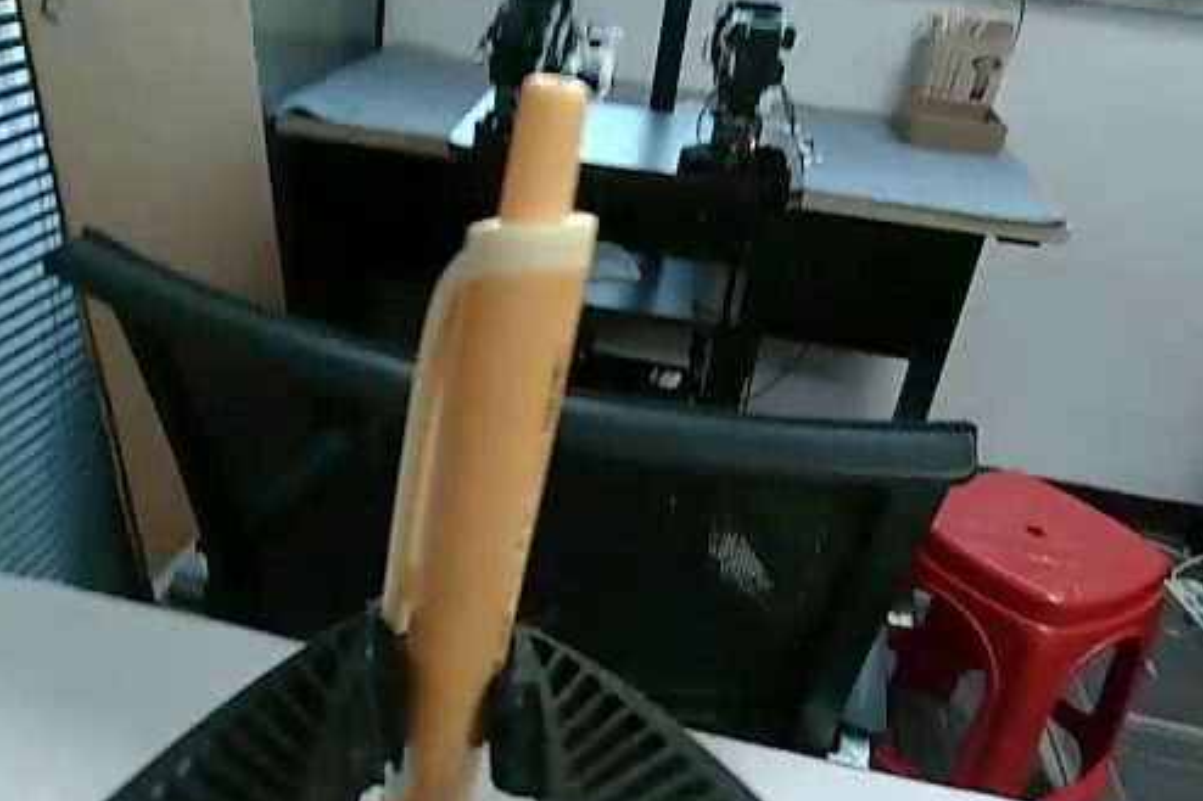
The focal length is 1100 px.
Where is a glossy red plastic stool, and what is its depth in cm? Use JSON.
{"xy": [1031, 597], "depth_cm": 127.2}
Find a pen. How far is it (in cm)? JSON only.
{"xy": [495, 378], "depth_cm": 11.3}
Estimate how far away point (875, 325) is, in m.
1.751
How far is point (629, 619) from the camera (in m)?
0.642
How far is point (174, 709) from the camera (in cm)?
55.8
